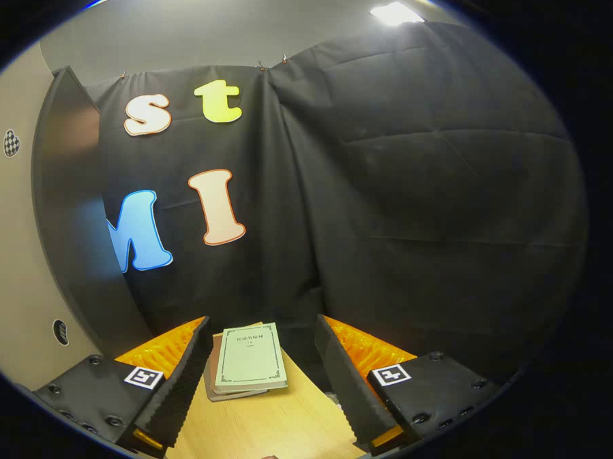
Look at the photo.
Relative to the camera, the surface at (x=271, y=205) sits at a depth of 83.5 cm.
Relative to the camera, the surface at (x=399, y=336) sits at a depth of 62.1 cm.
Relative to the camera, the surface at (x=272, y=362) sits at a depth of 44.1 cm.
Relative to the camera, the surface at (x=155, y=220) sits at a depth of 62.1 cm.
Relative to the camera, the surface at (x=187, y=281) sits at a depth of 68.8 cm.
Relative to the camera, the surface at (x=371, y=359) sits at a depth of 9.3 cm.
